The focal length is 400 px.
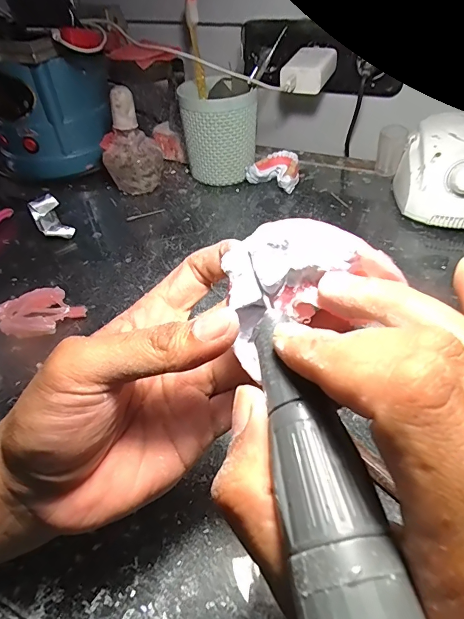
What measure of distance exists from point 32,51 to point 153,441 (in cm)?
47.6

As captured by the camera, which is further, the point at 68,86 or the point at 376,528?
the point at 68,86

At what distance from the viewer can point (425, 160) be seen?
1.373ft

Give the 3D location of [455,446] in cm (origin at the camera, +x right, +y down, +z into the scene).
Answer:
(4.4, 2.7, 7.9)

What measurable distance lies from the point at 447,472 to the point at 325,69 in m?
0.525

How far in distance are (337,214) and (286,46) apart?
9.68 inches

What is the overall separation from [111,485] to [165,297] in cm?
8.8

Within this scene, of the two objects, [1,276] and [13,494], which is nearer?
[13,494]

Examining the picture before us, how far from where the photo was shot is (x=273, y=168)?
0.515 metres

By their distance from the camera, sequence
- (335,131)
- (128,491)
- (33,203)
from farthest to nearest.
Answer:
1. (335,131)
2. (33,203)
3. (128,491)

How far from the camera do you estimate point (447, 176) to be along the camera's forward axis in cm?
40.6

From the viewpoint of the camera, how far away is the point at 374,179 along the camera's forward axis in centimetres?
52.7

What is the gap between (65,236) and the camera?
451mm

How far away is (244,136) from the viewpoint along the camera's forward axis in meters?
0.490

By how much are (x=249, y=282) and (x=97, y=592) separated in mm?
189

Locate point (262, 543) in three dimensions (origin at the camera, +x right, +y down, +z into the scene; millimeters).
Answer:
(8, 63, 107)

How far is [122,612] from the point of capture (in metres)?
0.206

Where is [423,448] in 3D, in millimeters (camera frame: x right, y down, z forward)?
(38, 28, 80)

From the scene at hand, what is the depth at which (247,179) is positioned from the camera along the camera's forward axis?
51.4 centimetres

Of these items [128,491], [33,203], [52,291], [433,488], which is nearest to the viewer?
[433,488]

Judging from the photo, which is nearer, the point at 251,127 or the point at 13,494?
the point at 13,494

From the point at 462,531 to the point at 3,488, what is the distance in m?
0.164

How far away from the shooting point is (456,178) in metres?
0.398
